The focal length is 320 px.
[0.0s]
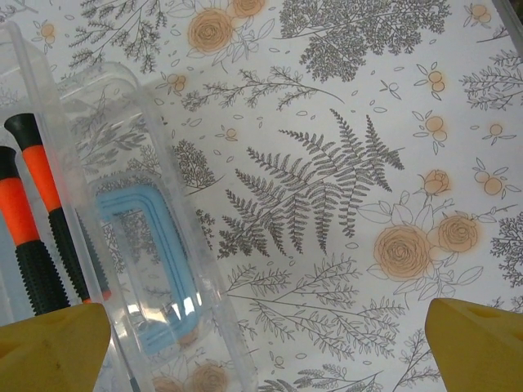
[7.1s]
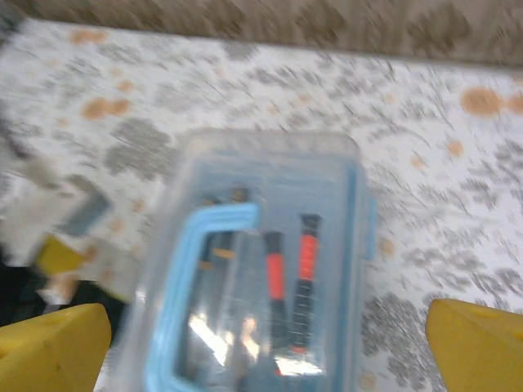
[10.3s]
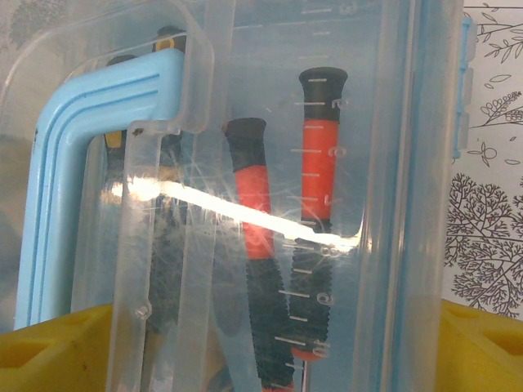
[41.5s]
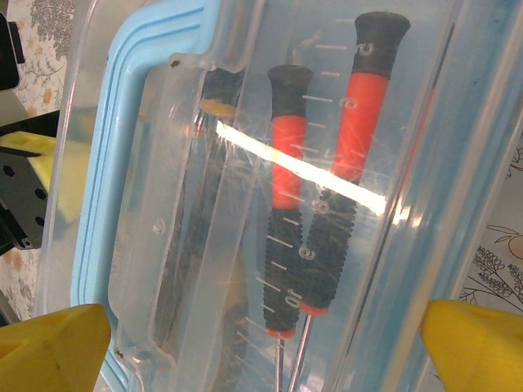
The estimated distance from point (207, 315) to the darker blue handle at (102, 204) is 2.3 inches.
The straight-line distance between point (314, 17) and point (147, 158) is 3.1 inches.
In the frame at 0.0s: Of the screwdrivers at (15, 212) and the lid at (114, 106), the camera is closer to the screwdrivers.
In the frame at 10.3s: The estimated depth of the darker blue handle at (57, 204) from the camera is 3.9 inches.
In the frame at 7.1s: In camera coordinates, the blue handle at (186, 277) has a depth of 8.1 inches.
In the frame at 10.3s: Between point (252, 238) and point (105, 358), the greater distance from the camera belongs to point (252, 238).
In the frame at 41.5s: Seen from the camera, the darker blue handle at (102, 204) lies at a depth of 4.8 inches.
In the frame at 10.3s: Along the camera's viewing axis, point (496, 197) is 6.5 inches out.
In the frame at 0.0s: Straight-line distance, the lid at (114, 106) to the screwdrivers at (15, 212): 6.2 inches.
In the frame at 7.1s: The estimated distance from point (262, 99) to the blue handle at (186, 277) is 10.7 inches.
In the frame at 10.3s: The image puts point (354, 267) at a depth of 4.0 inches.
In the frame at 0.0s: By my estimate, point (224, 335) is 9.6 inches from the camera.
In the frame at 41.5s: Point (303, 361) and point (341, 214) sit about 2.1 inches from each other.
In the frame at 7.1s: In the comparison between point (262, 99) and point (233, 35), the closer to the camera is point (262, 99).
